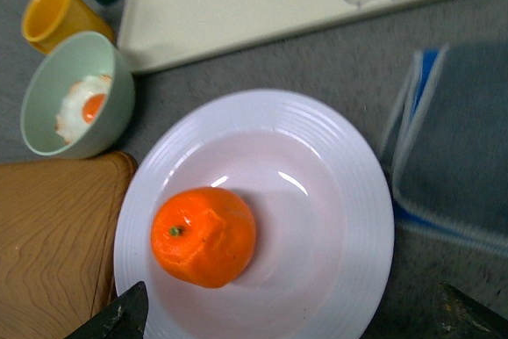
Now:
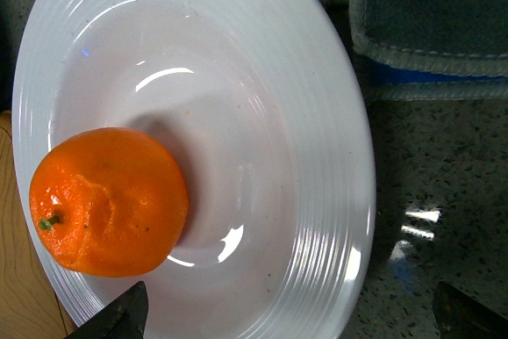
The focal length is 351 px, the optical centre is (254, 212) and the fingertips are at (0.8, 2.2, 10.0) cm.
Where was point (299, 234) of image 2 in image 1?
[334, 288]
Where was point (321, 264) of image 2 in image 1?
[344, 310]
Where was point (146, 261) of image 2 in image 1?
[220, 279]
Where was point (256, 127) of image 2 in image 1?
[319, 221]
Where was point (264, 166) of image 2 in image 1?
[316, 245]
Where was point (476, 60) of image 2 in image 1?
[448, 221]
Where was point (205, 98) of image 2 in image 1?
[287, 193]
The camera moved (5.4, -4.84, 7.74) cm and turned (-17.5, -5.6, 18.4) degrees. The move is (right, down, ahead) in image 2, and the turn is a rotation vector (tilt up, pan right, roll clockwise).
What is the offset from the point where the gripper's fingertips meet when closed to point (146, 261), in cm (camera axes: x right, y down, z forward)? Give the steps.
Same point in image 1: (220, 279)
Lens distortion: small
Corrected for the turn = (220, 279) rotated by (17.5, 5.6, -18.4) degrees = (260, 174)
Parallax in x = 260 - 146 = 114 px
Pixels from centre = 260 - 254 = 6 px
Depth = (focal length × move right - pixels from centre × move ahead) / parallax = (351 × 5.4 - 6 × 7.74) / 114 = (1895.4 - 46.44) / 114 = 1848.96 / 114 = 16.2 cm
Right of the camera = (x - centre x) × depth / focal length = (146 - 254) × 16.2 / 351 = -5.0 cm
Down from the camera = (y - centre y) × depth / focal length = (261 - 212) × 16.2 / 351 = 2.3 cm
From the fingertips = (right, down, depth) - fingertips = (-5.0, 2.3, 16.2) - (0.8, 2.2, 10.0) = (-5.8, 0.1, 6.2) cm
Between the fingers? no
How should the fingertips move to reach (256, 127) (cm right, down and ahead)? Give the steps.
Same point in image 1: (319, 221)
Lens distortion: small
Corrected for the turn = (319, 221) rotated by (17.5, 5.6, -18.4) degrees = (341, 83)
Parallax in x = 341 - 256 = 85 px
Pixels from centre = 341 - 254 = 87 px
Depth = (focal length × move right - pixels from centre × move ahead) / parallax = (351 × 5.4 - 87 × 7.74) / 85 = (1895.4 - 673.38) / 85 = 1222.02 / 85 = 14.4 cm
Right of the camera = (x - centre x) × depth / focal length = (256 - 254) × 14.4 / 351 = 0.1 cm
Down from the camera = (y - centre y) × depth / focal length = (127 - 212) × 14.4 / 351 = -3.5 cm
From the fingertips = (right, down, depth) - fingertips = (0.1, -3.5, 14.4) - (0.8, 2.2, 10.0) = (-0.7, -5.7, 4.4) cm
Between the fingers? no
